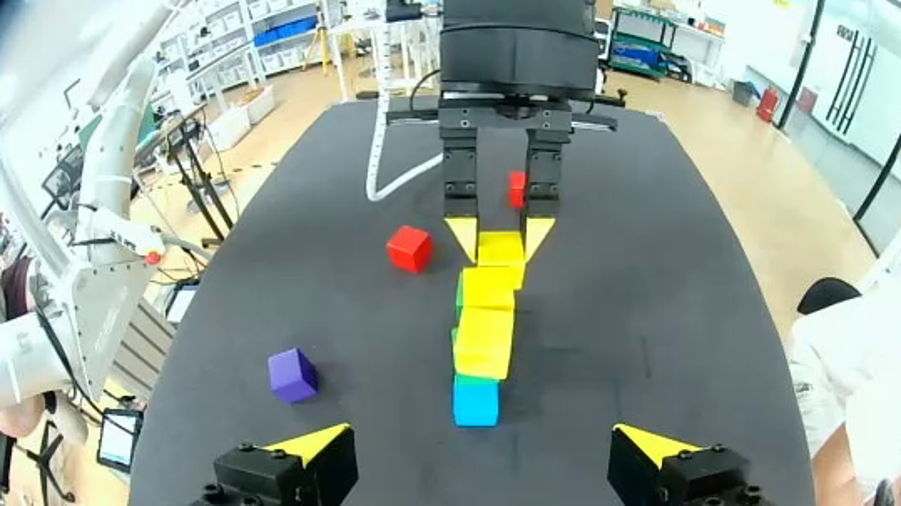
(1) Give me the width of the yellow cube seen at (482, 339), please. Measure in cm. Answer in JSON.
Solution: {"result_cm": 3.0}
(2) Distance from camera: which is greater, the blue cube seen at (475, 394) or the yellow cube seen at (482, 339)? Answer in JSON.
Solution: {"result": "blue cube"}
(3) What's nearer the camera in this picture, the red cube seen at (412, 244) or the purple cube seen at (293, 378)? Answer in JSON.
Solution: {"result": "purple cube"}
